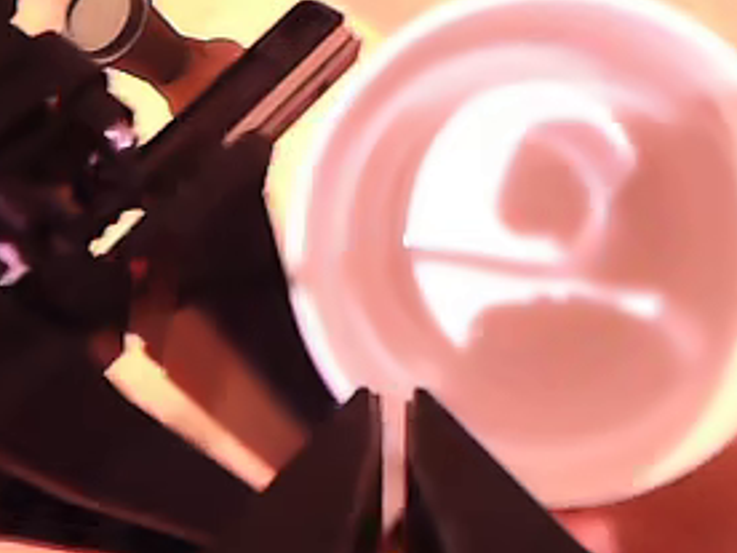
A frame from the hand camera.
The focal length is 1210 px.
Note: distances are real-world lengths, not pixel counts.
**Question:** Based on this photo, what's the distance between the point at (271, 273) and the point at (391, 30)? No need to be exact. Reply in plain English.
**Answer:** Close to 22 centimeters.

**Question:** What's the distance from my viewpoint to the point at (391, 30)? No need to be exact. Reply in plain English.
**Answer:** Close to 42 centimeters.

**Question:** the depth at the point at (305, 300)? No need to be exact. Reply in plain English.
**Answer:** Roughly 20 centimeters.

**Question:** Answer this for the image: the point at (174, 73) closer to the camera than the point at (260, 335)?
**Answer:** No

**Question:** Can you see whether the point at (343, 70) or the point at (271, 273) is farther from the camera? Reply in plain English.
**Answer:** The point at (343, 70) is further.

